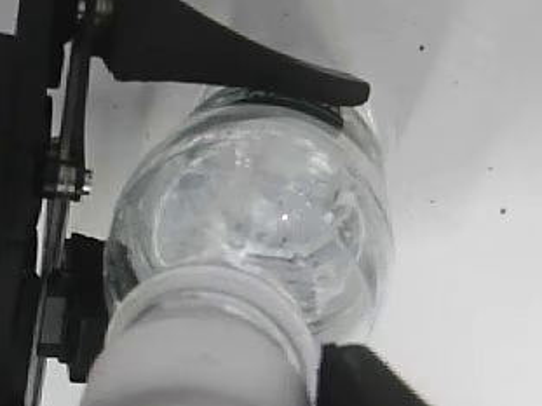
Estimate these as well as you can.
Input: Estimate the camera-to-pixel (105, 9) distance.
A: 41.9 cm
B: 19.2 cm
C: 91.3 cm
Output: B: 19.2 cm
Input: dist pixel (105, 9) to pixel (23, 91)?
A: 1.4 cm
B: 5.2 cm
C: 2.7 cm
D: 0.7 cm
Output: C: 2.7 cm
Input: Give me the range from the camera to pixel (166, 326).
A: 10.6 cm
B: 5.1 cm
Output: A: 10.6 cm
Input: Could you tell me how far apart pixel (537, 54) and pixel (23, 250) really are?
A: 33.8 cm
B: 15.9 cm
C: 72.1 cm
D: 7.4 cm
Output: B: 15.9 cm
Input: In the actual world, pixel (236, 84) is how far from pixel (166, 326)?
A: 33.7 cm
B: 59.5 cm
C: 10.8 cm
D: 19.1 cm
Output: C: 10.8 cm
